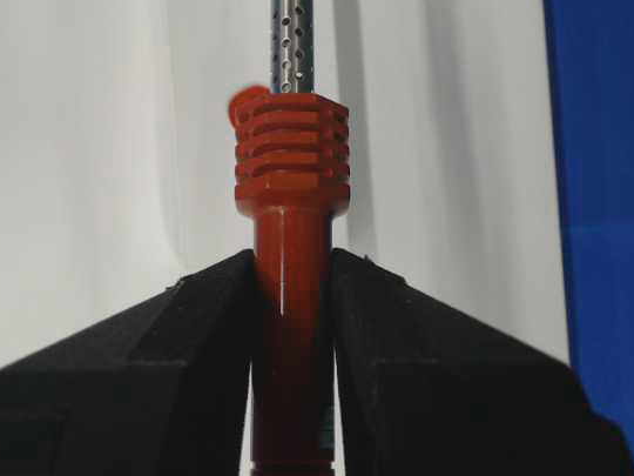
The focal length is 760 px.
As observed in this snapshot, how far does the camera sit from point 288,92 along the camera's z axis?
157 mm

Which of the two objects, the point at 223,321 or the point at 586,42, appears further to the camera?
the point at 586,42

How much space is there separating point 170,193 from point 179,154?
14mm

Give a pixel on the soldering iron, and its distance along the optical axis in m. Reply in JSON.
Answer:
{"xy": [290, 200], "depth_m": 0.150}

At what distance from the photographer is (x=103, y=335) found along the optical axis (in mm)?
92

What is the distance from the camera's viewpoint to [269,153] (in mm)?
151

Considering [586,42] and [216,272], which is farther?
[586,42]

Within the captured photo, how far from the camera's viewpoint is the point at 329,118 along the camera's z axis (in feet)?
0.506

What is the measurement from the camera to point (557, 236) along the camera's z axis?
0.945ft

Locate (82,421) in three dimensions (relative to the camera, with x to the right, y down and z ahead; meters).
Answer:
(-0.022, 0.017, 0.070)

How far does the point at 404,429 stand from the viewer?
0.071m

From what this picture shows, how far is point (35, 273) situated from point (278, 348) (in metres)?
0.136

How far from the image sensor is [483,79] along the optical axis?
11.11 inches

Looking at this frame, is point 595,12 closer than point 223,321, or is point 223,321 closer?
point 223,321

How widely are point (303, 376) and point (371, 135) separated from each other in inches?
5.69

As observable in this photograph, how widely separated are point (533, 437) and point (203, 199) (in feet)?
0.650

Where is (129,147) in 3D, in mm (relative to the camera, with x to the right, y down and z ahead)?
(-63, -31, 257)

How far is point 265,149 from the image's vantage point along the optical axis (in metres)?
0.153
